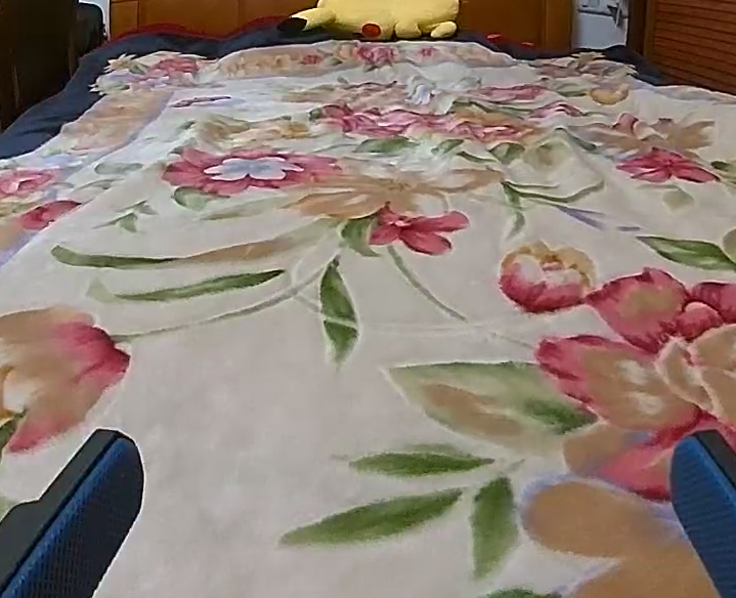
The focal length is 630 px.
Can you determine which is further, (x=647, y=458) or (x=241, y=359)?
(x=241, y=359)

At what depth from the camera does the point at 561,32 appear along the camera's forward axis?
174.2cm

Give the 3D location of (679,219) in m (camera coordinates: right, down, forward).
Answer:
(0.301, -0.074, 0.559)

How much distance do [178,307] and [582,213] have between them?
38.1cm

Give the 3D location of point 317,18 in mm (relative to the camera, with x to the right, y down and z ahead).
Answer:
(-133, -700, 1484)

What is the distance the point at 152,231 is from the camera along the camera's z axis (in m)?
0.521

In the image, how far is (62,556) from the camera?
8.1cm

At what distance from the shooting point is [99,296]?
42.1cm

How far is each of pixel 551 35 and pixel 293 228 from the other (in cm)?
152.8

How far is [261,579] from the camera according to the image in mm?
223

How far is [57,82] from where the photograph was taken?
127.0 centimetres

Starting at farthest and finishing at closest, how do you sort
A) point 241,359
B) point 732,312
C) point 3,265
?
point 3,265
point 732,312
point 241,359

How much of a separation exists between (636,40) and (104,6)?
4.995ft

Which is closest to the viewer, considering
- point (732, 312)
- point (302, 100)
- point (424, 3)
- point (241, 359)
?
point (241, 359)

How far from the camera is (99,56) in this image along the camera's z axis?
1396mm

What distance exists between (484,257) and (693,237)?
211mm

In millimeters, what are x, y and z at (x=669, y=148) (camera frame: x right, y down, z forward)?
(412, -202, 780)

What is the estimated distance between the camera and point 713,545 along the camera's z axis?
0.092 meters

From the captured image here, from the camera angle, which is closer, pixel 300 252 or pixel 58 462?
pixel 58 462

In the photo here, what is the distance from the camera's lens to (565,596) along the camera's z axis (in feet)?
0.699

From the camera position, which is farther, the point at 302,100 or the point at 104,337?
the point at 302,100

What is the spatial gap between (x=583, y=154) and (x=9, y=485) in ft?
2.317

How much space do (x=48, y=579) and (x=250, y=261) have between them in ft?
1.345
